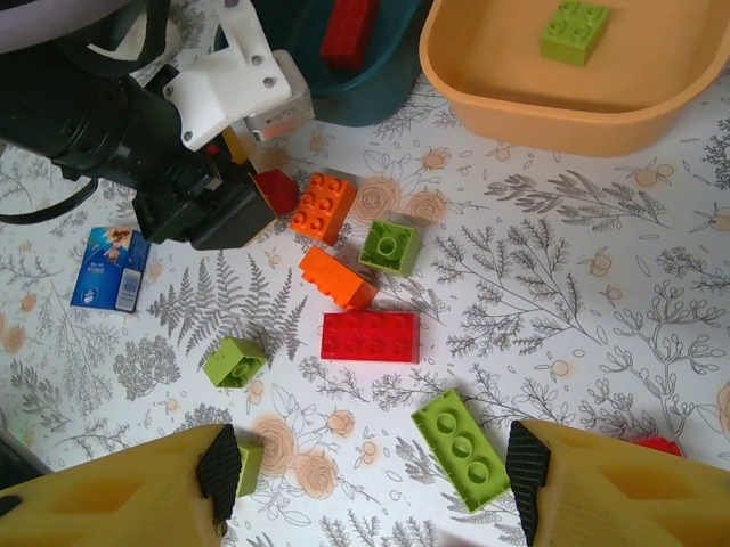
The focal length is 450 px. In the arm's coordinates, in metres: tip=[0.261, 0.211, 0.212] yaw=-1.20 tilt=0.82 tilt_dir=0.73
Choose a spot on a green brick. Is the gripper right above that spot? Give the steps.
Green brick: at (454, 438)
Spot straight below the gripper: (488, 424)
Error right in the image: about -0.020 m
Error up in the image: about -0.007 m
Image right, in the arm's axes = (cos(yaw), sin(yaw)) = (cos(-1.20), sin(-1.20)) = (0.362, -0.932)
Image up, in the arm's axes = (-sin(yaw), cos(yaw)) = (0.932, 0.362)
Move = error right * image right + error up * image up = -0.020 * (0.362, -0.932) + (-0.007) * (0.932, 0.362) = (-0.014, 0.016) m
Target = tip + move = (0.261, 0.211) + (-0.014, 0.016) = (0.247, 0.227) m
Length of the move = sqrt((-0.014)^2 + 0.016^2) = 0.021 m
Lined up (within 0.02 m)? 0.021 >= 0.02, so no
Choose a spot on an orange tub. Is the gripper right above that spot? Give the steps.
Orange tub: at (663, 50)
Spot straight below the gripper: (488, 424)
Error right in the image: about 0.135 m
Error up in the image: about 0.226 m
Image right, in the arm's axes = (cos(yaw), sin(yaw)) = (cos(-1.20), sin(-1.20)) = (0.362, -0.932)
Image up, in the arm's axes = (-sin(yaw), cos(yaw)) = (0.932, 0.362)
Move = error right * image right + error up * image up = 0.135 * (0.362, -0.932) + 0.226 * (0.932, 0.362) = (0.260, -0.044) m
Target = tip + move = (0.261, 0.211) + (0.260, -0.044) = (0.521, 0.167) m
Length of the move = sqrt(0.260^2 + (-0.044)^2) = 0.264 m
Lined up (within 0.02 m)? 0.264 >= 0.02, so no
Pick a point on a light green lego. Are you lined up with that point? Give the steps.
Light green lego: at (574, 33)
Spot straight below the gripper: (488, 424)
Error right in the image: about 0.083 m
Error up in the image: about 0.239 m
Image right, in the arm's axes = (cos(yaw), sin(yaw)) = (cos(-1.20), sin(-1.20)) = (0.362, -0.932)
Image up, in the arm's axes = (-sin(yaw), cos(yaw)) = (0.932, 0.362)
Move = error right * image right + error up * image up = 0.083 * (0.362, -0.932) + 0.239 * (0.932, 0.362) = (0.253, 0.009) m
Target = tip + move = (0.261, 0.211) + (0.253, 0.009) = (0.514, 0.220) m
Length of the move = sqrt(0.253^2 + 0.009^2) = 0.253 m
Lined up (within 0.02 m)? 0.253 >= 0.02, so no
